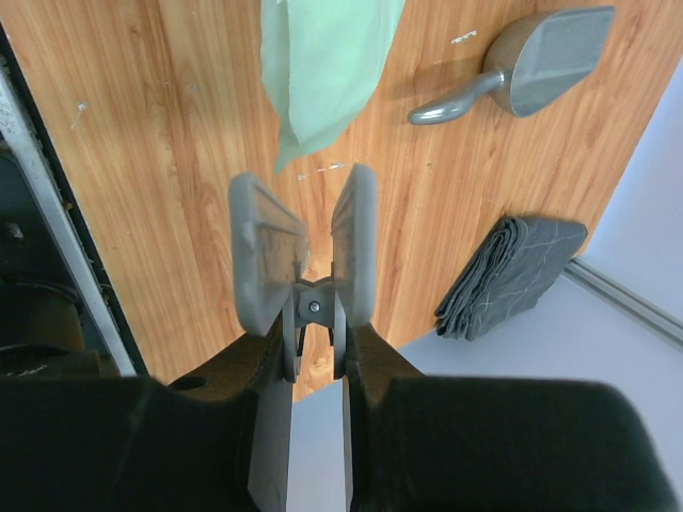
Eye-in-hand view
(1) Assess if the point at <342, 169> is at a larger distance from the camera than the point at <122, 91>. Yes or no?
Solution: Yes.
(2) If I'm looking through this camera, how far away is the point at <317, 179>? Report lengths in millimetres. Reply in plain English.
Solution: Somewhere near 325 mm.
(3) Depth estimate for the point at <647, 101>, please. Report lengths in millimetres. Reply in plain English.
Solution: 549 mm or so.
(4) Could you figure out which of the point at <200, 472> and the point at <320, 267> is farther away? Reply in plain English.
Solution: The point at <320, 267>, I'd say.
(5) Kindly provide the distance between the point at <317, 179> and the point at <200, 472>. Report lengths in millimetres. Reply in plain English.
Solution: About 293 mm, straight-line.
